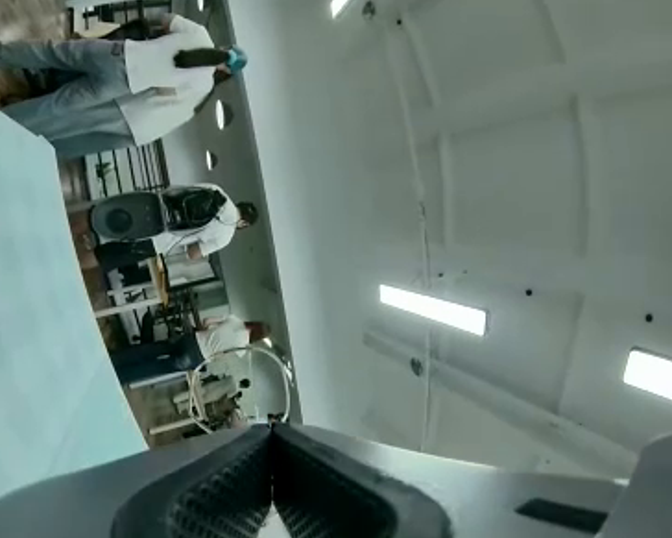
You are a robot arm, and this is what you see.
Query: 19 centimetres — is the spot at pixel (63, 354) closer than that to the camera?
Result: No.
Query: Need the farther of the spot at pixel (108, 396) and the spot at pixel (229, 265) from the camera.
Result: The spot at pixel (229, 265), by depth.
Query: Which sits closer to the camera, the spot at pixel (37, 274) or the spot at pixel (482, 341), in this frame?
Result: The spot at pixel (37, 274), by the look of it.
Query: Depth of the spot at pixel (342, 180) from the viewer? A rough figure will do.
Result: Roughly 392 centimetres.
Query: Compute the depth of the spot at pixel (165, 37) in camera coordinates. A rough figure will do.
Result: The camera is 112 centimetres from the spot at pixel (165, 37).
